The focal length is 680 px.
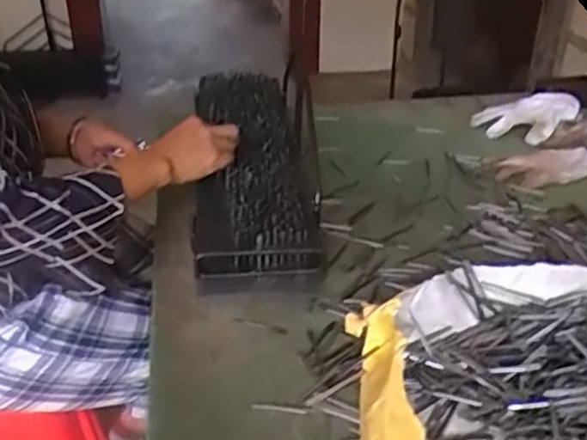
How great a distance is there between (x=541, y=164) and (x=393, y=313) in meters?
0.539

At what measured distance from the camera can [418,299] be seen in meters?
0.705

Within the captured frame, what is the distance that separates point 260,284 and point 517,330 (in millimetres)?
284

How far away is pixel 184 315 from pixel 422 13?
207.1 cm

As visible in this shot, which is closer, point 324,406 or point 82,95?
point 324,406

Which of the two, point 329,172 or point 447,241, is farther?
point 329,172

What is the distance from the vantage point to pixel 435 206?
3.160 ft

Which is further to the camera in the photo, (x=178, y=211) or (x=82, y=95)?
(x=82, y=95)

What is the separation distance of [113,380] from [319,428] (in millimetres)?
358

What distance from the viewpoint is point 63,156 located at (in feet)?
3.052

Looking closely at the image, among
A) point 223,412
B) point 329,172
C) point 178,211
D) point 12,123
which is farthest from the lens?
point 329,172

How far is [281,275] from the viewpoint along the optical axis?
2.577ft

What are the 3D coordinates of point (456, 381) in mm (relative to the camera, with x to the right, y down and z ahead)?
(157, 155, 657)

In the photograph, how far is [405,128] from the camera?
1198mm

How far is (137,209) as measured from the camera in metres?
1.055

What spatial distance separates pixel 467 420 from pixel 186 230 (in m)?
0.427

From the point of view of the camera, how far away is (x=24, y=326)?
2.649 feet

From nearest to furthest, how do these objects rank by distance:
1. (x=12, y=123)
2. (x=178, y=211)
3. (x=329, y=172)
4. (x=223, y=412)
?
(x=223, y=412) → (x=12, y=123) → (x=178, y=211) → (x=329, y=172)

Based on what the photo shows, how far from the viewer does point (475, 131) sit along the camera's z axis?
1.193 m

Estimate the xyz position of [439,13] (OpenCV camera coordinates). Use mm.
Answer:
(505, -716, 2355)

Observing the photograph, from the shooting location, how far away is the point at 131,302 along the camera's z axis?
2.963 ft

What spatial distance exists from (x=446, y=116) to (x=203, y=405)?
80.7 centimetres

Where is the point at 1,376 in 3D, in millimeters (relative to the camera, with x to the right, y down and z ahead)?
(-354, 190, 806)
